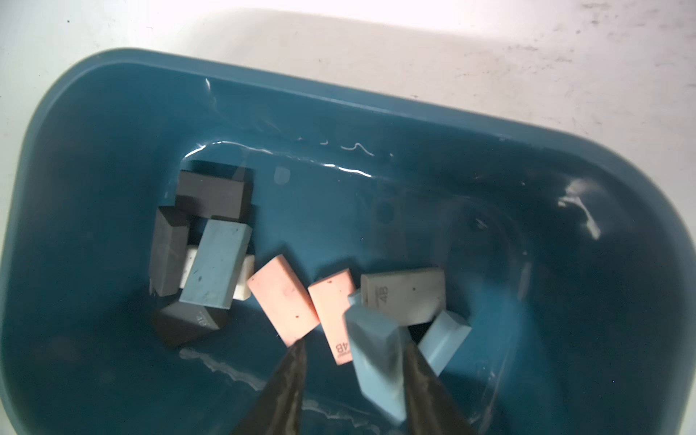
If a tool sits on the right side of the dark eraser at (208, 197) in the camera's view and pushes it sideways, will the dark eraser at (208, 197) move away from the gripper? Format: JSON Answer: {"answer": "yes"}
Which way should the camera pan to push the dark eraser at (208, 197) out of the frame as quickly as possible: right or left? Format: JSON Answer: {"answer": "right"}
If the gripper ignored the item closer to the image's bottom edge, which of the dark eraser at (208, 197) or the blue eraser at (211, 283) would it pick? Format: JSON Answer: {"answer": "the dark eraser"}
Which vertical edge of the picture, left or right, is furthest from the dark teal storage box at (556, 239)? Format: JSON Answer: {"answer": "left"}
